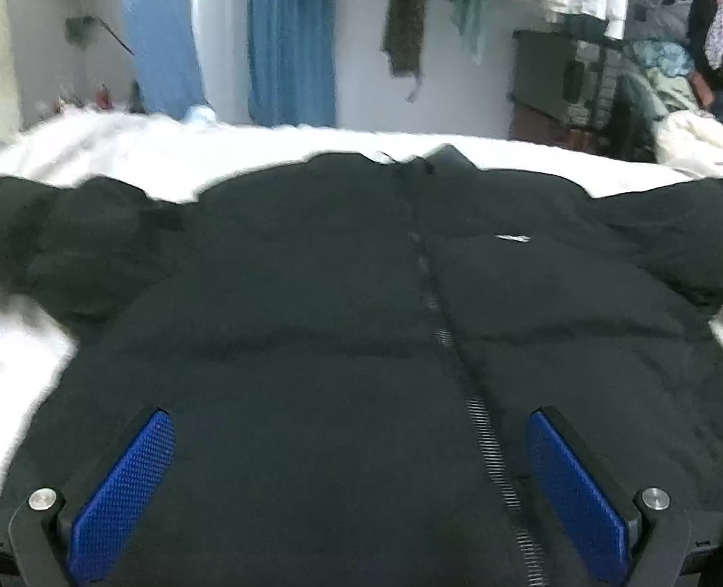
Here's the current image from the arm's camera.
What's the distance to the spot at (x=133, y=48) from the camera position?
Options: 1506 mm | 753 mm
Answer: 753 mm
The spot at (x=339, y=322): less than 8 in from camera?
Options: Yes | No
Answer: No
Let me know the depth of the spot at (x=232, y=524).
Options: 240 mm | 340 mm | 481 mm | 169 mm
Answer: 169 mm
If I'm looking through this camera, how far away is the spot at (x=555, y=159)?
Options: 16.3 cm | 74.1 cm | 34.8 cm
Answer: 74.1 cm
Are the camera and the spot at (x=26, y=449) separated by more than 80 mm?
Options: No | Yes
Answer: Yes
